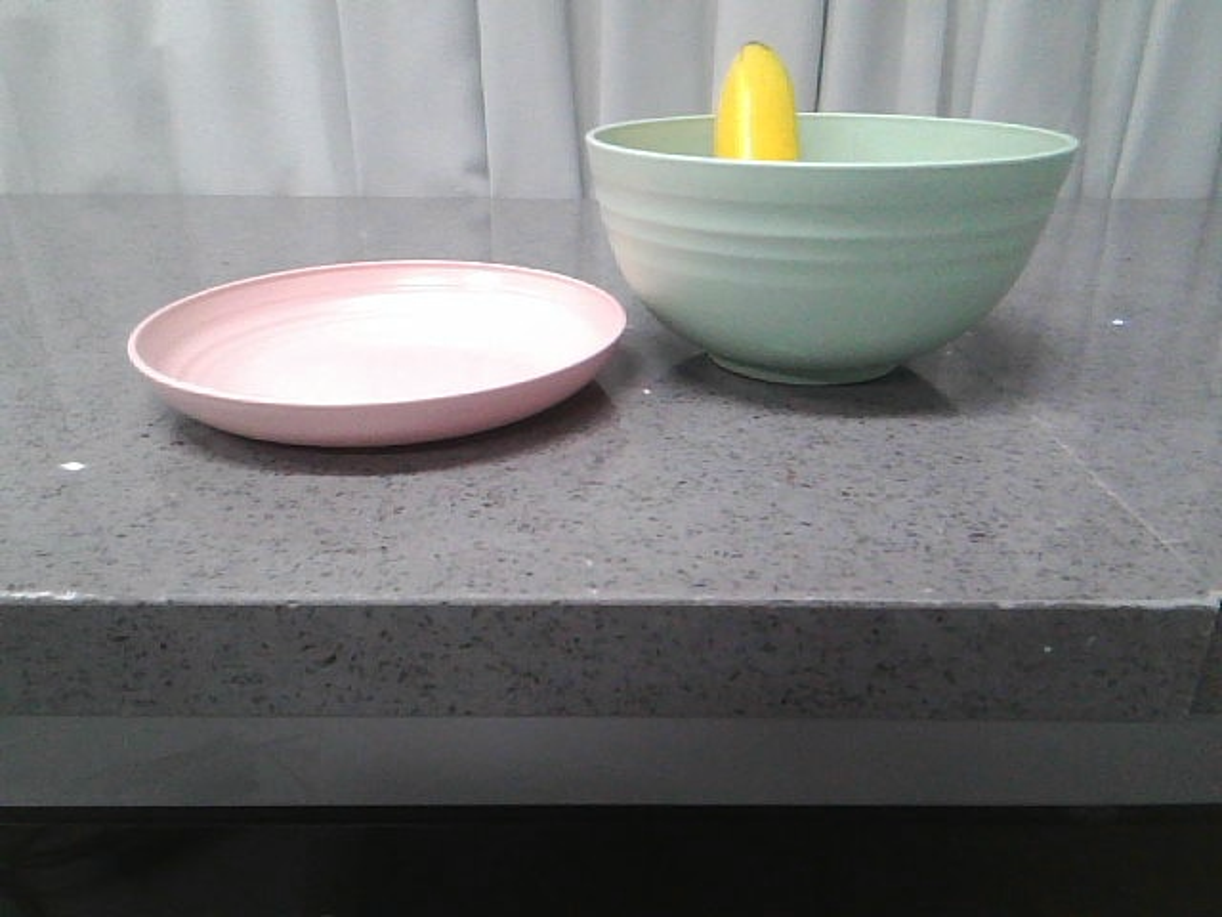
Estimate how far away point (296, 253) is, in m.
0.88
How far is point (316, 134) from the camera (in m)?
0.83
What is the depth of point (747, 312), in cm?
34.7
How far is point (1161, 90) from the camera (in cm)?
79.4
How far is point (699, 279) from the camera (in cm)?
35.0
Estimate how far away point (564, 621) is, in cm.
25.4
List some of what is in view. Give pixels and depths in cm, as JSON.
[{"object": "pale curtain", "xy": [100, 98], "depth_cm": 80.5}]
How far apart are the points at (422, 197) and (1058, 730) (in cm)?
70.1
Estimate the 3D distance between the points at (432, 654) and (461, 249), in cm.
64.9
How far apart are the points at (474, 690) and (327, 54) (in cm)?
69.9
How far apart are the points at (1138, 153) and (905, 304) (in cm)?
62.9
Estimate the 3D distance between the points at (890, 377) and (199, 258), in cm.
70.3
